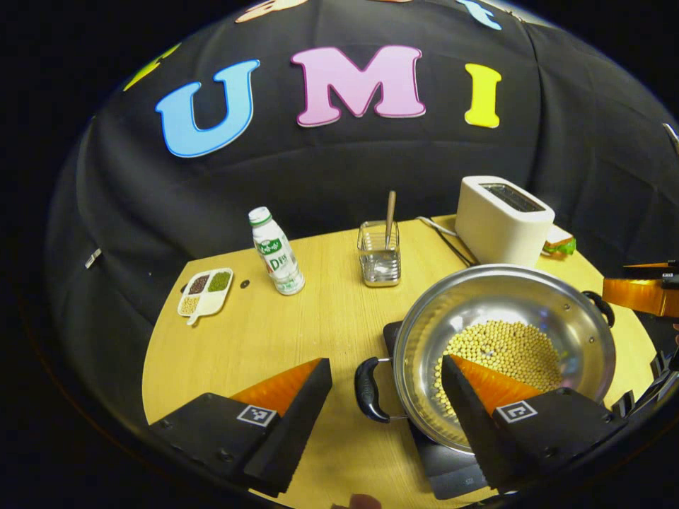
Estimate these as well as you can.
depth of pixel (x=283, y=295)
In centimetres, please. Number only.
46.7
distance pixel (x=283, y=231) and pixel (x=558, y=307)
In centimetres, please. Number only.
70.6
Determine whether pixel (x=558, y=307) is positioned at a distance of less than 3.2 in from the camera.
no
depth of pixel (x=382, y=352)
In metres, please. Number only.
0.311
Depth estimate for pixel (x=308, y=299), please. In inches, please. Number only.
17.5
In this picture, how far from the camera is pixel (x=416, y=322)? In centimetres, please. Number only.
21.2
